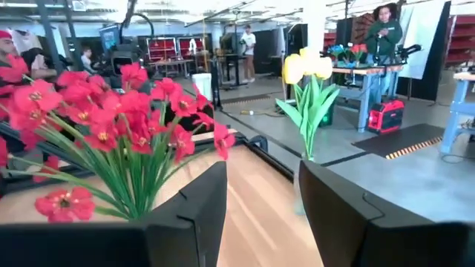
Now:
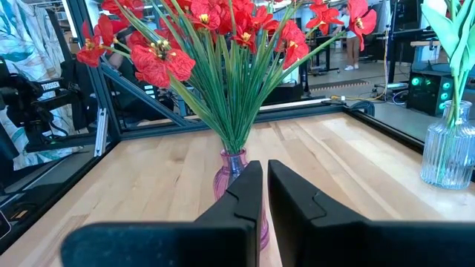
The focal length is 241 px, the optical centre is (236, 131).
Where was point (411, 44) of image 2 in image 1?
hidden
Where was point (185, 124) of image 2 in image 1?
hidden
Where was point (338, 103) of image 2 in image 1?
[240, 136]
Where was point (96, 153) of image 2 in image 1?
out of view
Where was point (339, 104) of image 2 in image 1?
[240, 137]
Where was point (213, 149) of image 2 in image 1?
hidden
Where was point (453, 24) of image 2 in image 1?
[297, 108]
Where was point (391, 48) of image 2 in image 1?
hidden
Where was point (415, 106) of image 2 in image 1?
hidden
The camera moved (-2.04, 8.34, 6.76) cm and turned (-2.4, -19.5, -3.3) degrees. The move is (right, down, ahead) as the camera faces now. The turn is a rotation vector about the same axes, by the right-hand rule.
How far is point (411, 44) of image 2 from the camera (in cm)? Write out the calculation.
Match in image 1: hidden, so can't triangulate
Depth by eye ~ 336.9 cm
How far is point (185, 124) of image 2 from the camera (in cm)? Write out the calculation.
Match in image 1: hidden, so can't triangulate
Depth by eye ~ 77.5 cm
